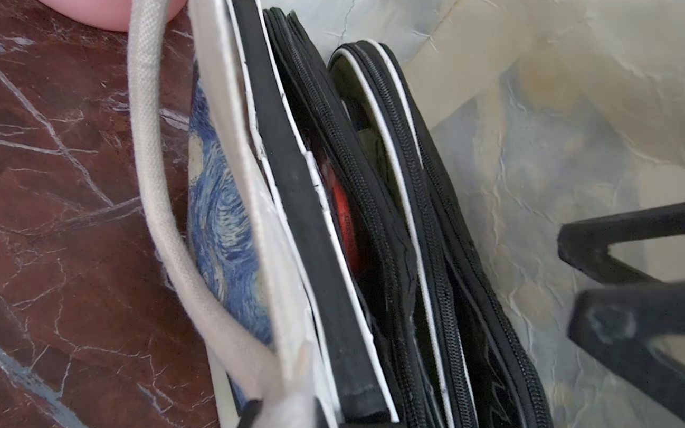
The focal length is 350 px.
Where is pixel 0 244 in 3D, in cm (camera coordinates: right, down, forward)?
(-20.6, 1.7, 18.1)

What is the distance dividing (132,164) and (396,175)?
0.669 ft

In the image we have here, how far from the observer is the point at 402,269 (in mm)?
163

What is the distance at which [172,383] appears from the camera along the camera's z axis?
0.692 ft

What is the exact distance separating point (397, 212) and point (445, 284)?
0.126 feet

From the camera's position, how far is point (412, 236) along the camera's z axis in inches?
6.81

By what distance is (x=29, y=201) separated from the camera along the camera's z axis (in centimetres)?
19.9

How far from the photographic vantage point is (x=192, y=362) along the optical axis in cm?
22.3

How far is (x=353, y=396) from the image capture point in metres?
0.121

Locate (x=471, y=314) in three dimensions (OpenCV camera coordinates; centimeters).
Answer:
(6.0, 4.6, 18.5)

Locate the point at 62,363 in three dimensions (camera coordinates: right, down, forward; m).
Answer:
(-0.161, 0.081, 0.178)

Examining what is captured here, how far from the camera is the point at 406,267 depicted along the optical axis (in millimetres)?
164

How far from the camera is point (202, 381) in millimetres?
223

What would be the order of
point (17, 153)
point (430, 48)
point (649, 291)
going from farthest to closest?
point (430, 48), point (17, 153), point (649, 291)

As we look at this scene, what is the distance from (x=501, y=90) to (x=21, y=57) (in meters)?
0.348

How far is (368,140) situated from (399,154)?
0.060ft

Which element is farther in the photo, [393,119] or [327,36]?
[327,36]

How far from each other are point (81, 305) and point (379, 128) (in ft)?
0.672

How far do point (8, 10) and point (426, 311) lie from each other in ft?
1.196

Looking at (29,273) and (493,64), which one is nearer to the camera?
(29,273)

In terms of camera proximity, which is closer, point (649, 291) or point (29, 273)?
point (649, 291)

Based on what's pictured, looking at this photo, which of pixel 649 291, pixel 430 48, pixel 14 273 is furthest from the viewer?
pixel 430 48

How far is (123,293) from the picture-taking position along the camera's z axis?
213mm
